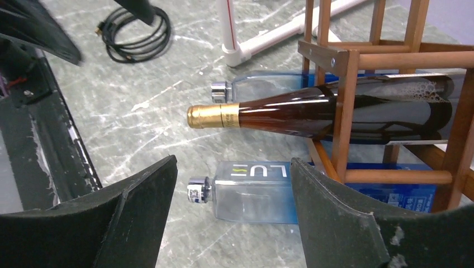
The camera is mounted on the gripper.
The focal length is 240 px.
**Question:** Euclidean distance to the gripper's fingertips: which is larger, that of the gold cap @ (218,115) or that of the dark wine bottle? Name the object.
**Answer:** dark wine bottle

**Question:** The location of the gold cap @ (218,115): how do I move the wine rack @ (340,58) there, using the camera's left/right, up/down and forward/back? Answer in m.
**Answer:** left: 0.105, down: 0.040, forward: 0.085

